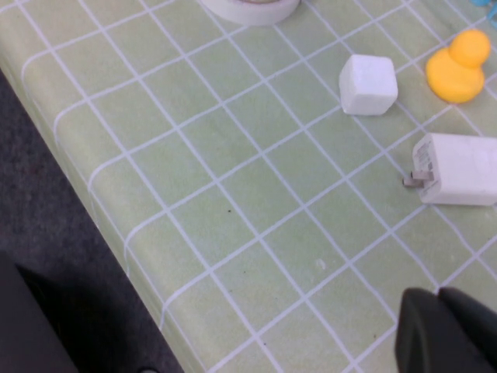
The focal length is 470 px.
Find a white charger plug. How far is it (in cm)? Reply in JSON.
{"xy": [458, 169], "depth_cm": 32.1}
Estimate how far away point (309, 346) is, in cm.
28.6
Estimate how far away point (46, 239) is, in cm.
109.0
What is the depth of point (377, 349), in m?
0.293
